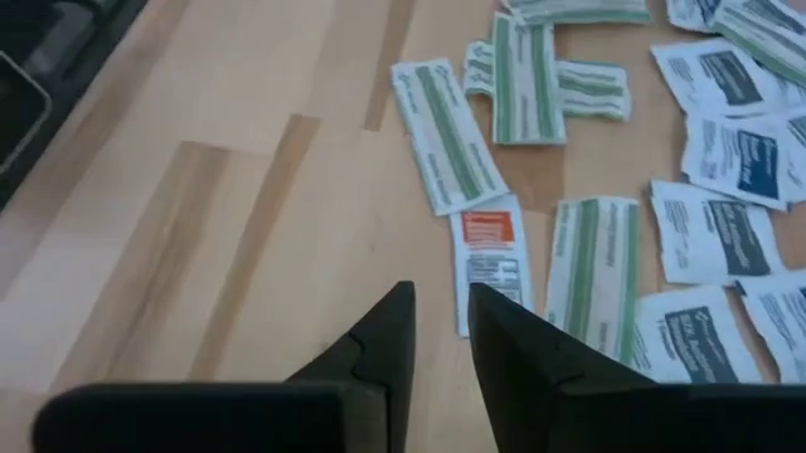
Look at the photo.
Q1. Please estimate the real-world length of the orange-red label, taking its longest visible dimension.
A1. 2 cm

Q2. Where along the depth axis is the orange-red label, counting from the camera?
A2. 18 cm

Q3. Estimate, in the real 3D scene, the distance from the narrow green-white strip packet located at [595, 252] to the orange-red label located at [485, 225].
A3. 5 cm

Q4. What's the distance from my viewpoint to the narrow green-white strip packet located at [595, 252]?
A4. 17 cm

